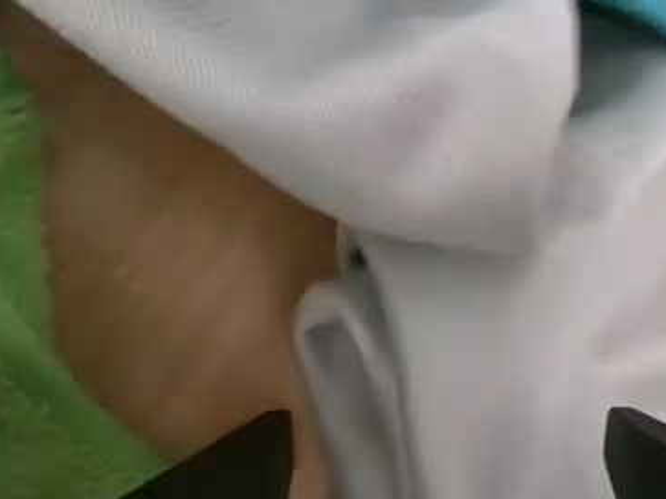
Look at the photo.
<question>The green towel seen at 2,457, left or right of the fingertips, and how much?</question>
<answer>left 6.4 cm</answer>
